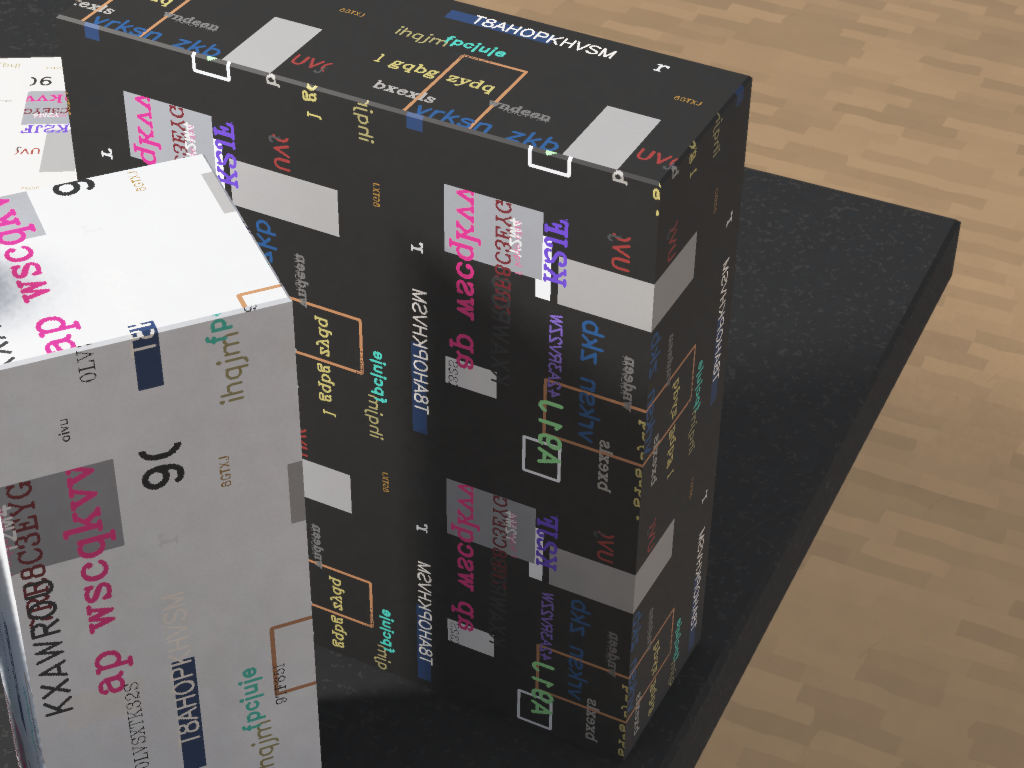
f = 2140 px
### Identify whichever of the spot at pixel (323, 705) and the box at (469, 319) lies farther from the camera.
the spot at pixel (323, 705)

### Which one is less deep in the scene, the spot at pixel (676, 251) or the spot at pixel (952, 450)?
the spot at pixel (676, 251)

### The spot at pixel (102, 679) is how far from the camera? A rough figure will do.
20 inches

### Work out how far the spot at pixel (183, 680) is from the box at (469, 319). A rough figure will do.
5 inches

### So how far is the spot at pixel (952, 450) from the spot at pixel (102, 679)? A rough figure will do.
51 inches

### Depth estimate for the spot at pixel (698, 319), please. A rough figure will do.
22 inches

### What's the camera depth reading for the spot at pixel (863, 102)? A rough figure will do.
85 inches

